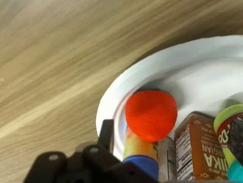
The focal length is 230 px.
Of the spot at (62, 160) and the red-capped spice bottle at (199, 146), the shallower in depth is the spot at (62, 160).
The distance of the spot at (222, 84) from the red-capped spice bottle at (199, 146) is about fifty-seven millimetres.
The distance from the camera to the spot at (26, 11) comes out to one hundred eighty-four millimetres.
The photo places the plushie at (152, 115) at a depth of one hundred eighty-six millimetres.
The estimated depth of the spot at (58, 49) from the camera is two hundred two millimetres.
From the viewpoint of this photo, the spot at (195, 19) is one hundred sixty-nine millimetres away.
